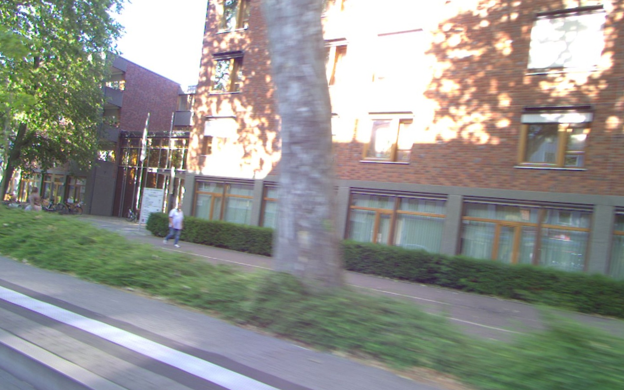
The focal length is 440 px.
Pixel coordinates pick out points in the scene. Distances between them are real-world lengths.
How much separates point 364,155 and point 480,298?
7397mm

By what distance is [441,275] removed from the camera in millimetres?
13685

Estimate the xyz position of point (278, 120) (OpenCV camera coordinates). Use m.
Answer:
(-0.44, -0.92, 5.75)

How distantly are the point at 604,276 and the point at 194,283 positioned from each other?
11.2 metres

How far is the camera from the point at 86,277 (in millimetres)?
6701

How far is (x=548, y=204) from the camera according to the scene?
14.0m

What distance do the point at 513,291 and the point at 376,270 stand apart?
4.30 metres

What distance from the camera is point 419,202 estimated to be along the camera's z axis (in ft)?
54.9

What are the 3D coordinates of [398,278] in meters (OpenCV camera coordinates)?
(2.86, 2.66, 14.32)

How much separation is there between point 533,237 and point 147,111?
3652cm

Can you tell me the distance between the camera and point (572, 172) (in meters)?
13.7

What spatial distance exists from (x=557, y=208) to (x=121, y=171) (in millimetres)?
35796

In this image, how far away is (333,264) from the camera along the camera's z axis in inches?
208

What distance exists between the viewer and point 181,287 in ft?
19.5

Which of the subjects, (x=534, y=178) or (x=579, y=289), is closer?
(x=579, y=289)

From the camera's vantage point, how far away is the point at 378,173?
17.3m

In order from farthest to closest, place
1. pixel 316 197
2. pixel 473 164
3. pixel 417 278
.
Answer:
pixel 473 164, pixel 417 278, pixel 316 197

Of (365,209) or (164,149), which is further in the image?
(164,149)

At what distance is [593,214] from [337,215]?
11503mm

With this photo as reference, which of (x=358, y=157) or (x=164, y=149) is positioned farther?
(x=164, y=149)

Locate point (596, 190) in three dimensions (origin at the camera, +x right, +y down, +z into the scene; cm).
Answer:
(873, -14, 1332)

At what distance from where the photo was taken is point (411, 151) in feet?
54.6

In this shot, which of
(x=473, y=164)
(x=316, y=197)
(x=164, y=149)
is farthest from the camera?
(x=164, y=149)
